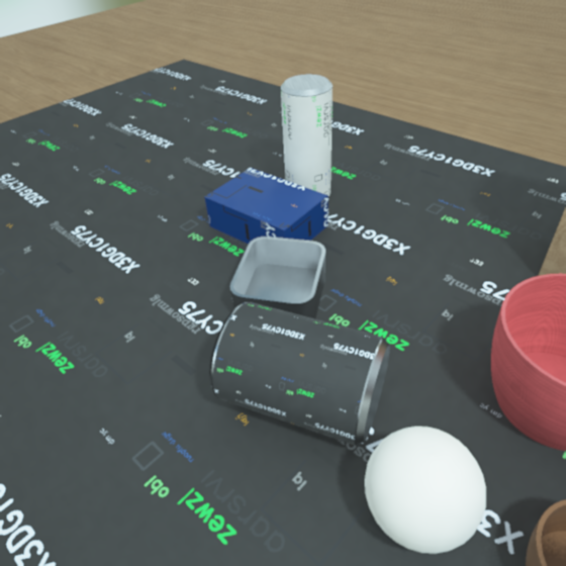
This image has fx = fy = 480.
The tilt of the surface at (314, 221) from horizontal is 90 degrees.
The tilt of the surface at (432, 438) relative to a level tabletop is 27 degrees.
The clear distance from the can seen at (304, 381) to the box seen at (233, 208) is 11 centimetres.
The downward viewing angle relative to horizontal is 42 degrees.
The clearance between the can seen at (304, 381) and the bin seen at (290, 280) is 2 centimetres.
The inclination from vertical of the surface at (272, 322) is 83 degrees.
